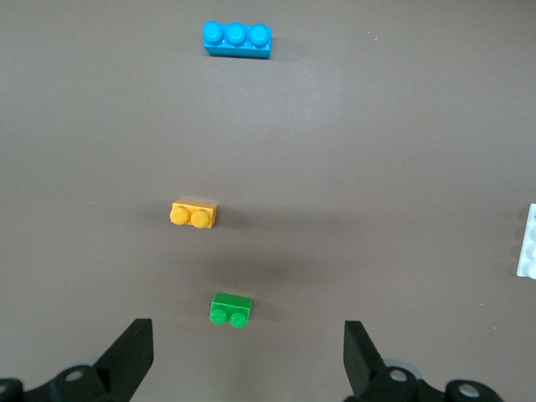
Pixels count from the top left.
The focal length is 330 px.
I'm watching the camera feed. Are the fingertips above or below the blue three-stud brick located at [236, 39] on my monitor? below
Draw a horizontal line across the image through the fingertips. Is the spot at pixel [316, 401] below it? yes
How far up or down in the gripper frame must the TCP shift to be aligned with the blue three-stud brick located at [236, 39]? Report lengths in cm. up by 26.1 cm
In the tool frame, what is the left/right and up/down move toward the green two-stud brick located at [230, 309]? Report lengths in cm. left by 5.5 cm, then down by 13.8 cm
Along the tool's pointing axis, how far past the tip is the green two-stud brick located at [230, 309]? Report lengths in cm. 34.9 cm
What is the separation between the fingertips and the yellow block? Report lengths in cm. 33.7 cm
